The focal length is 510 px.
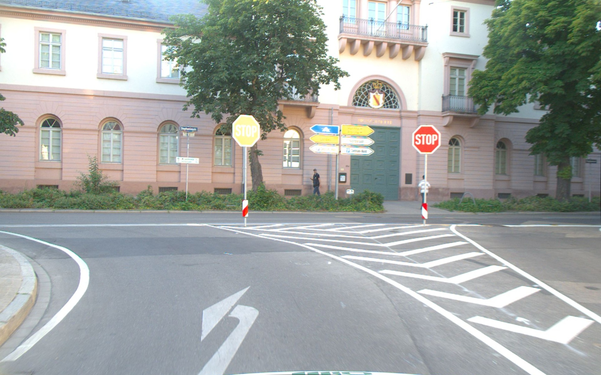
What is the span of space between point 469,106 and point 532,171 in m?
6.84

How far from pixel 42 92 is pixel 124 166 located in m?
5.49

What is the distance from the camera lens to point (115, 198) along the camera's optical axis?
22.4m

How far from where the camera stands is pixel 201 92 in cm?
2363

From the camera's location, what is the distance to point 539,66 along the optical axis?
25.7 metres

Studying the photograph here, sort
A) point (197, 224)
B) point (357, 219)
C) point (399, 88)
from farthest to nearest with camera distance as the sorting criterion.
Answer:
point (399, 88) > point (357, 219) > point (197, 224)

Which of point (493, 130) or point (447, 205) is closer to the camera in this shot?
point (447, 205)

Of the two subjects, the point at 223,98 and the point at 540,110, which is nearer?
the point at 223,98

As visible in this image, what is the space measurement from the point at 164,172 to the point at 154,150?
1.29m

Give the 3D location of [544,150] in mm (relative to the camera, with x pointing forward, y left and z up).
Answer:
(29279, -13835, 1902)

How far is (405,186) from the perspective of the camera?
106 feet

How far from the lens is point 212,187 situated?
2905cm

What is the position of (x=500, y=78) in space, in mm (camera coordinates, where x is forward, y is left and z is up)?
(27991, -10826, 5591)

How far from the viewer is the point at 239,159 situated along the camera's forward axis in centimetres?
2955

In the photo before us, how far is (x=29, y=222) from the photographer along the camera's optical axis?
47.9ft

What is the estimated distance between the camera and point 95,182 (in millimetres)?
27348

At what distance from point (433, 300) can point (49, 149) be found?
26.1 m

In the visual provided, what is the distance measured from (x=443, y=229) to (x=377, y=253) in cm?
609

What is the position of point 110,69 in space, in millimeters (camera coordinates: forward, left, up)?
(27787, 10719, 6046)

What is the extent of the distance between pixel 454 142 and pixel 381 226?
19.4 m

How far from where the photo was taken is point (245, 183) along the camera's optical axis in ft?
96.5

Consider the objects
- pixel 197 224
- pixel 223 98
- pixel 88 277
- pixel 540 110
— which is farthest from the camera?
pixel 540 110

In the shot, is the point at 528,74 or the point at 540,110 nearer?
the point at 528,74
